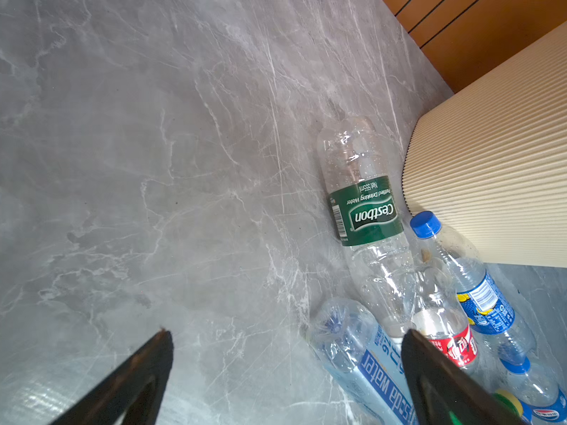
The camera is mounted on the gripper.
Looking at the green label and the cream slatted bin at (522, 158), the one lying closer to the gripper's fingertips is the green label.
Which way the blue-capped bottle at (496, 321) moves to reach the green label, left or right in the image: left.
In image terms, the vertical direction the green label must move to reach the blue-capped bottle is down.
